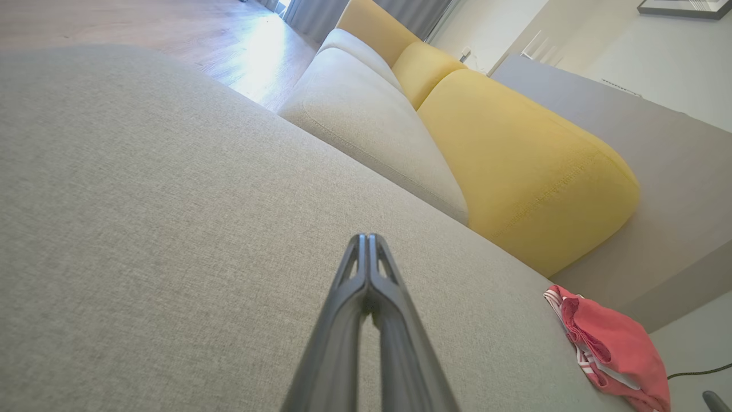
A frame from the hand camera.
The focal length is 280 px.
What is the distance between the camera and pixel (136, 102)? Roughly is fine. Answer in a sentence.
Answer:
Relative to the camera, pixel (136, 102) sits at a depth of 26 centimetres.
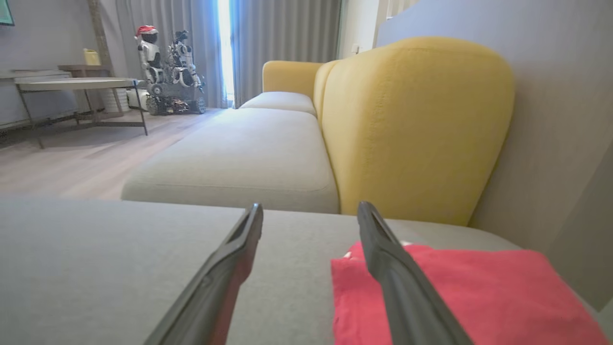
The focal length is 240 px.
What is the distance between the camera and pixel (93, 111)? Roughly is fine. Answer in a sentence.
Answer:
Relative to the camera, pixel (93, 111) sits at a depth of 238 centimetres.
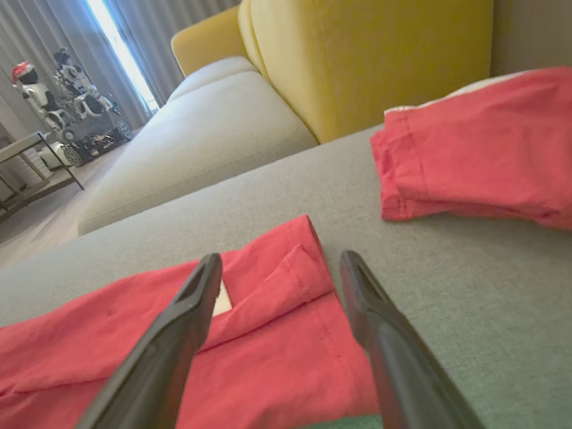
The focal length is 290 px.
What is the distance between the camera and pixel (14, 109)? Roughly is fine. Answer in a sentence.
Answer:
Relative to the camera, pixel (14, 109) sits at a depth of 303 centimetres.
